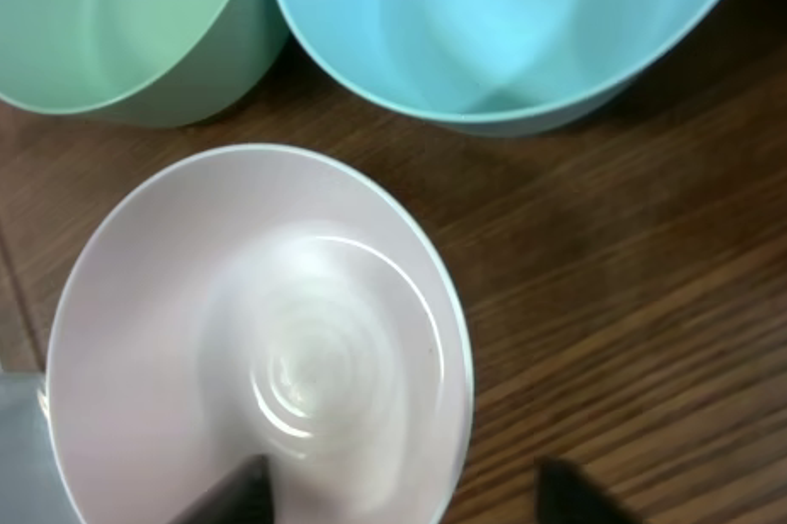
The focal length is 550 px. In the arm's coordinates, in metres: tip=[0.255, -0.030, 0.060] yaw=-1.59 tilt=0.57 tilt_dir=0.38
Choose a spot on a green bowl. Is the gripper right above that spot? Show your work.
Green bowl: pixel (104, 45)
Where the gripper would land: (480, 415)
Offset right in the image ≈ -0.143 m
Offset up in the image ≈ 0.133 m
Image right, in the arm's axes = (cos(yaw), sin(yaw)) = (cos(-1.59), sin(-1.59)) = (-0.019, -1.000)
Image up, in the arm's axes = (-sin(yaw), cos(yaw)) = (1.000, -0.019)
Move = offset right * image right + offset up * image up = -0.143 * (-0.019, -1.000) + 0.133 * (1.000, -0.019) = (0.136, 0.140) m
New position = tip + move = (0.255, -0.030) + (0.136, 0.140) = (0.391, 0.110) m
Distance to move = sqrt(0.136^2 + 0.140^2) = 0.195 m
Lined up (within 0.02 m)? 0.195 >= 0.02, so no
